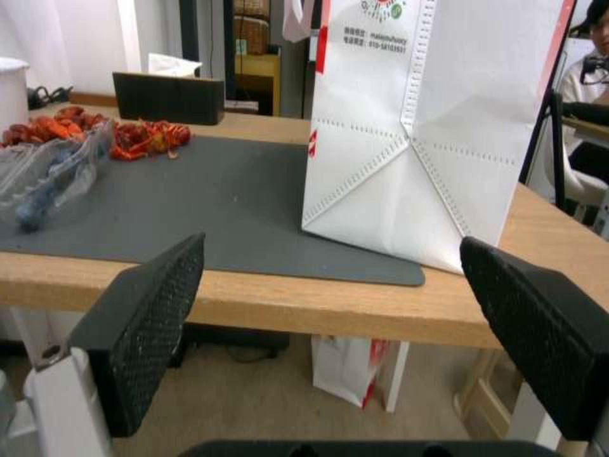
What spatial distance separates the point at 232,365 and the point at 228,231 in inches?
38.13

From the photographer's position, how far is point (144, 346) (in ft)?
0.252

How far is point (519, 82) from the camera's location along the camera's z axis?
0.845 ft

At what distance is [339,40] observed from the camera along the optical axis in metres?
0.289

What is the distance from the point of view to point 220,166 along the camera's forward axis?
51.4 cm

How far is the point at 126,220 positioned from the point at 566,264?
0.516 metres

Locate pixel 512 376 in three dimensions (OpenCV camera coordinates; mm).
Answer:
(782, 409, 1150)

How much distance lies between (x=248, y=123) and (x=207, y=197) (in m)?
0.407

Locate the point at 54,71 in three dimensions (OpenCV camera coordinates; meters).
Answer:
(-0.695, -0.335, 0.842)

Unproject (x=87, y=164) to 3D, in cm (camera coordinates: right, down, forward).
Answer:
(-23.6, -5.5, 33.0)

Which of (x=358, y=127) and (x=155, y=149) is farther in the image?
(x=155, y=149)

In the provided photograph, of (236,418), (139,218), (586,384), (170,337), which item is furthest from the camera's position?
(236,418)

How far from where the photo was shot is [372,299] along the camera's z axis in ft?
0.919

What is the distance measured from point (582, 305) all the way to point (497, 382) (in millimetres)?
1293

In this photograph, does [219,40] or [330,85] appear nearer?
[330,85]

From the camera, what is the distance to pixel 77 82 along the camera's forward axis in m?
0.824

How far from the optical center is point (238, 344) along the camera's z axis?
1277mm

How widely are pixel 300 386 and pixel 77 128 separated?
93.7cm

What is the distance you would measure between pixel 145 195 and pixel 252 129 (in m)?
0.362

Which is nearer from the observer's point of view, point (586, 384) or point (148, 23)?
point (586, 384)

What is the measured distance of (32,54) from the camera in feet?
2.716

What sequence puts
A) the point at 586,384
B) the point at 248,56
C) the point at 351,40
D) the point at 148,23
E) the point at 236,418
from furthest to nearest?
the point at 248,56 → the point at 236,418 → the point at 148,23 → the point at 351,40 → the point at 586,384

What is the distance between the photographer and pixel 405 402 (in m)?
1.150
